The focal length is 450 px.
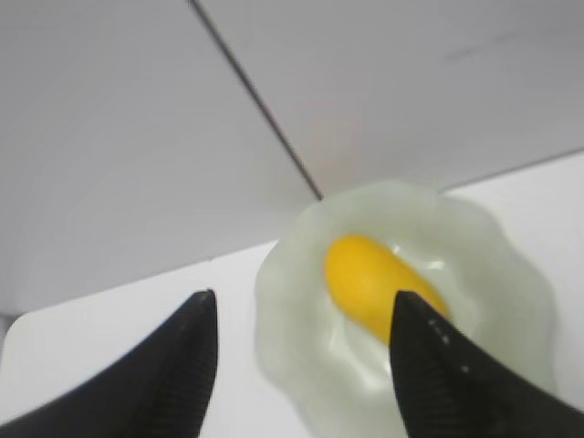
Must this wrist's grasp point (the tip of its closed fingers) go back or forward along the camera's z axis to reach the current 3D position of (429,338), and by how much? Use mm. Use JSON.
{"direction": "back", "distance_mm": 29}

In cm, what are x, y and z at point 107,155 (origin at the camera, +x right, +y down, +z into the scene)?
(-12.5, -3.3, 30.6)

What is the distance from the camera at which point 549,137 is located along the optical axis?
0.368m

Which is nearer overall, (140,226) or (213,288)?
(140,226)

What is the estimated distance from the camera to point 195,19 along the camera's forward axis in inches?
9.01

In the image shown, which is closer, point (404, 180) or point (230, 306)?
point (404, 180)

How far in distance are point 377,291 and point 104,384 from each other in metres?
0.274

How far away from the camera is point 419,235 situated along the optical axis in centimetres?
37.1

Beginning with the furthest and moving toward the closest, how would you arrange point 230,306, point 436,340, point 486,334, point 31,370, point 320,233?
point 31,370
point 230,306
point 320,233
point 486,334
point 436,340

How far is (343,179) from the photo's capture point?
374mm

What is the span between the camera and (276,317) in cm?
36.2

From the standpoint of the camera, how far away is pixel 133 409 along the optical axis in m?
0.068

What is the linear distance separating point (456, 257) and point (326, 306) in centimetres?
11.6

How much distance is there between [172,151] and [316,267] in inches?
6.15

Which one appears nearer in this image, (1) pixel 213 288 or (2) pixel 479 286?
(2) pixel 479 286

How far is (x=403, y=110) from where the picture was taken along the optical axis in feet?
1.026

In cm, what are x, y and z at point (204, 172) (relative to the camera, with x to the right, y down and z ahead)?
(-6.6, -2.3, 33.9)

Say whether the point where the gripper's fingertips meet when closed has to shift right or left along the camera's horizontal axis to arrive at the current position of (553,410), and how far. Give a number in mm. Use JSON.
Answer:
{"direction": "right", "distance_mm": 36}

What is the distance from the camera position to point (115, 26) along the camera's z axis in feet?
0.745

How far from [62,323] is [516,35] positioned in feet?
1.610

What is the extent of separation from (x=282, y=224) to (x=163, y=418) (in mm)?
344

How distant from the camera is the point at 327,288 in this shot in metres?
0.395

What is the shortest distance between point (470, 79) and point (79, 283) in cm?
40.6

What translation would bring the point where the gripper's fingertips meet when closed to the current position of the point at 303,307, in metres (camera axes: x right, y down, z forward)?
(0.007, 0.053, 0.261)

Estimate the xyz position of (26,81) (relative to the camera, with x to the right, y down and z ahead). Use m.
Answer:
(-0.144, -0.066, 0.246)

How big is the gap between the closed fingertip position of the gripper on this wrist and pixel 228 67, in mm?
181

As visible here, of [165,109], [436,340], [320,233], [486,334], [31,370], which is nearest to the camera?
[436,340]
